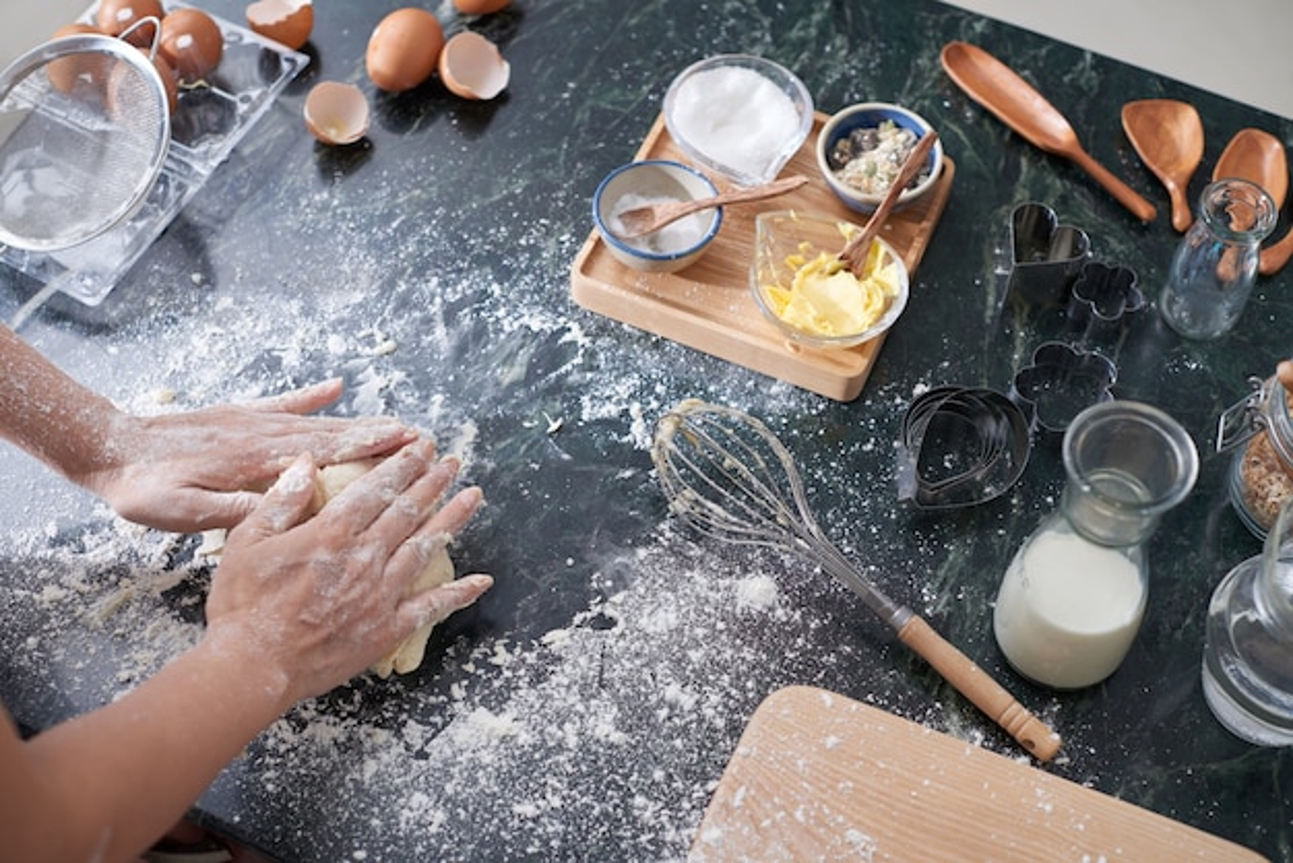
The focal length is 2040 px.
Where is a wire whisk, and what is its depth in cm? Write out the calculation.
Position in the image: (779, 515)
Endpoints: (659, 420), (1056, 750)
Size in pixels = √((1056 − 659)² + (750 − 420)²) = 516 px
Real size ≈ 28.7 cm
Distance = focal length × real size ÷ size in pixels = 2040 × 28.7 ÷ 516 = 113.5 cm
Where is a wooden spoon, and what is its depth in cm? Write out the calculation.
Position in the image: (1031, 116)
Endpoints: (944, 46), (1153, 217)
Size in pixels = √((1153 − 944)² + (217 − 46)²) = 270 px
Real size ≈ 17.1 cm
Distance = focal length × real size ÷ size in pixels = 2040 × 17.1 ÷ 270 = 129.2 cm
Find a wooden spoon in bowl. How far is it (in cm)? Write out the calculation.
Position in the image: (686, 207)
Endpoints: (614, 228), (806, 178)
Size in pixels = √((806 − 614)² + (228 − 178)²) = 198 px
Real size ≈ 11.8 cm
Distance = focal length × real size ÷ size in pixels = 2040 × 11.8 ÷ 198 = 121.6 cm
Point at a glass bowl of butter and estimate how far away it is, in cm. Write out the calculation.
Position in the image: (823, 281)
Endpoints: (754, 246), (897, 318)
Size in pixels = √((897 − 754)² + (318 − 246)²) = 160 px
Real size ≈ 9.3 cm
Distance = focal length × real size ÷ size in pixels = 2040 × 9.3 ÷ 160 = 118.6 cm
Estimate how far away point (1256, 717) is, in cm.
104.4
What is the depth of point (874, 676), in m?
1.078
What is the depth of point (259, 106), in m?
1.290
